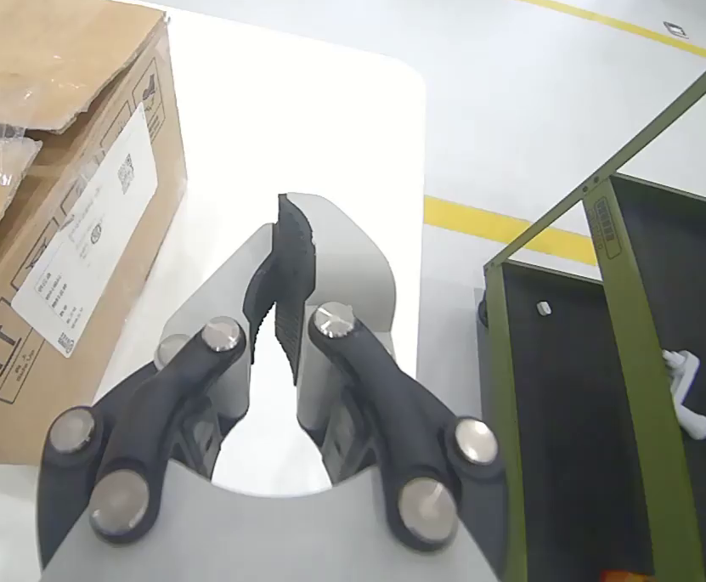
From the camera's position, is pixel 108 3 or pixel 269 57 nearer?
pixel 108 3

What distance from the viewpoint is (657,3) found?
225.9 centimetres

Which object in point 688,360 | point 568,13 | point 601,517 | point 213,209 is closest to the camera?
point 213,209

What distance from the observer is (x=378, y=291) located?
0.106m

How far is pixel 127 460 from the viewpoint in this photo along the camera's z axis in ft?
0.201

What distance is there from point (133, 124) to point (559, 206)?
2.639ft

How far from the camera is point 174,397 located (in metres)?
0.073

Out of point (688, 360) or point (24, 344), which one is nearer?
point (24, 344)

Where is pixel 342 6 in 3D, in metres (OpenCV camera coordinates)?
(-0.035, -1.165, 1.542)

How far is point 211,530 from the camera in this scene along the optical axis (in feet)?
0.194

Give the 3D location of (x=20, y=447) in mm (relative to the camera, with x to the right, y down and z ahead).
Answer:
(-162, 79, 183)

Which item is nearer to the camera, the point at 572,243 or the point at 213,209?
the point at 213,209

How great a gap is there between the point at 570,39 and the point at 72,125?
2268 millimetres

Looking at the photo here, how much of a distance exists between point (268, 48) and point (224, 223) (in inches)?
9.94

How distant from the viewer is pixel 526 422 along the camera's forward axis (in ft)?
2.895

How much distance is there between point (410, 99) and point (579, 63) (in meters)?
1.750

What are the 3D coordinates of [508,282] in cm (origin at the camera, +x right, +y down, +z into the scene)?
(35.2, -1.9, 102.0)

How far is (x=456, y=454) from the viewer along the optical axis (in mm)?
76

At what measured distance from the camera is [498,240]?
1210 millimetres

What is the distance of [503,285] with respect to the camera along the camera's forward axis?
0.966m

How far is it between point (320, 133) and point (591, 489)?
843 millimetres

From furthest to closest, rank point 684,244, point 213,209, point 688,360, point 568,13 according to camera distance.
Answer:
1. point 568,13
2. point 684,244
3. point 688,360
4. point 213,209

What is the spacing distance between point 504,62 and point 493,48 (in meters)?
0.096
